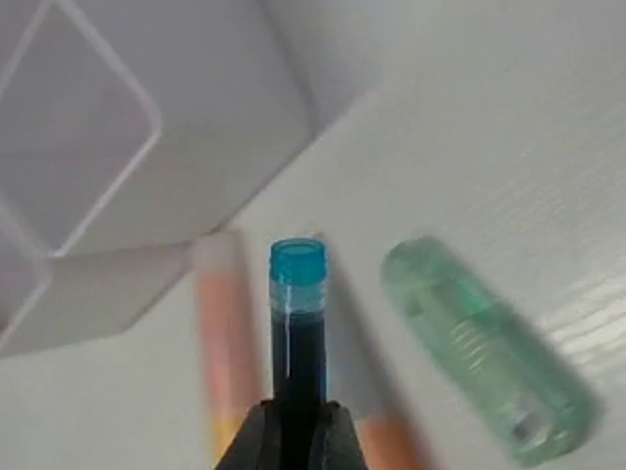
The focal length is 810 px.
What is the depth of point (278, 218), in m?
0.32
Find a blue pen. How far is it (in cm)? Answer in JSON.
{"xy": [300, 269], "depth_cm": 13.0}
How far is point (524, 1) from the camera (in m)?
0.23
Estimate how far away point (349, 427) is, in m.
0.13
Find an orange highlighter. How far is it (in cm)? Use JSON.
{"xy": [230, 370], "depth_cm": 33.5}
